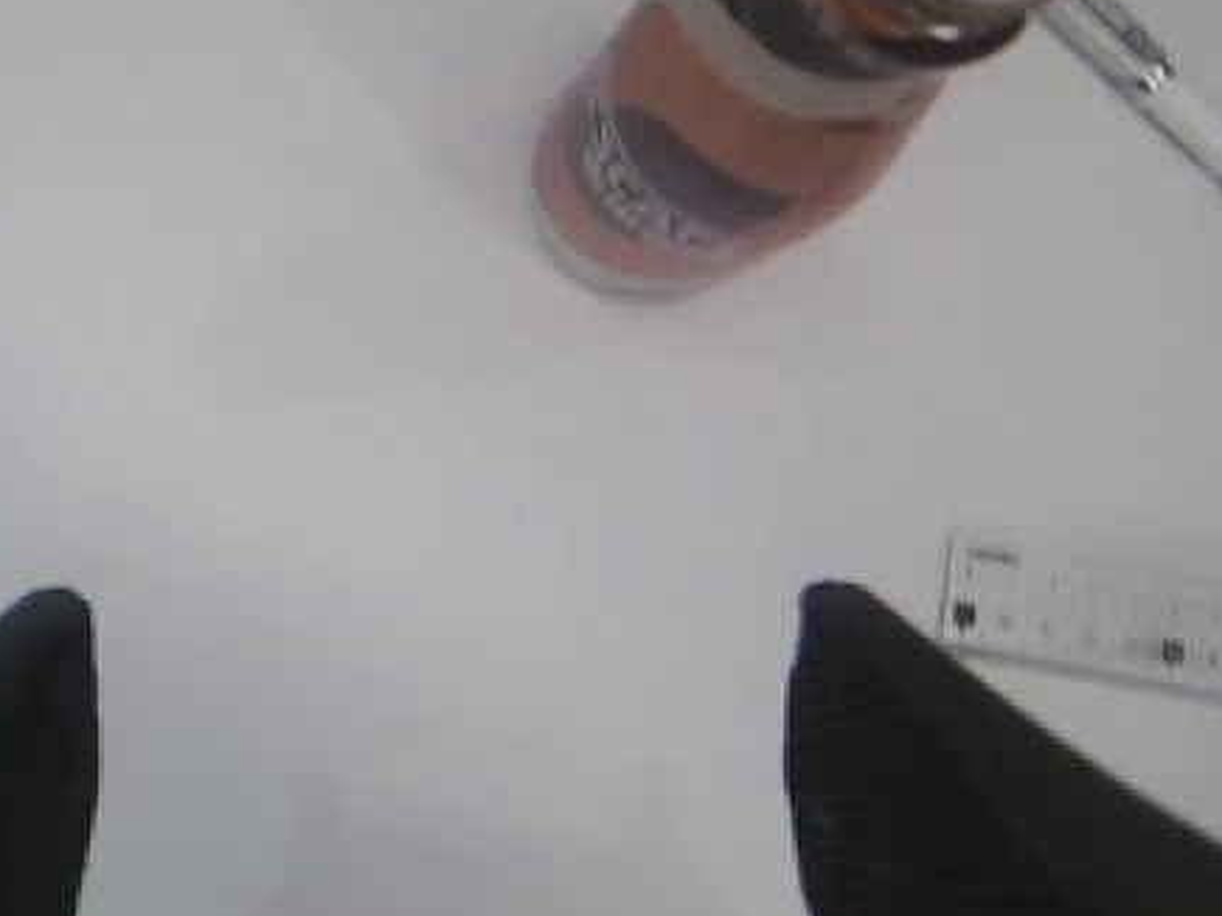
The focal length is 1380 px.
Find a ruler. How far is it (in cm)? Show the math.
Pixel: (1026, 599)
Edges: (1123, 682), (1144, 569)
Size in pixels = sqrt((1144 - 1123)^2 + (682 - 569)^2) = 115 px
Physical size: about 2.7 cm
Depth = focal length * physical size / size in pixels = 1380 * 2.7 / 115 = 32.4 cm
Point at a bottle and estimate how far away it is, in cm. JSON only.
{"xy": [771, 74], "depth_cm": 21.6}
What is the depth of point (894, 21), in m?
0.193
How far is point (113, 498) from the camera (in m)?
0.299
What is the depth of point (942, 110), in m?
0.348
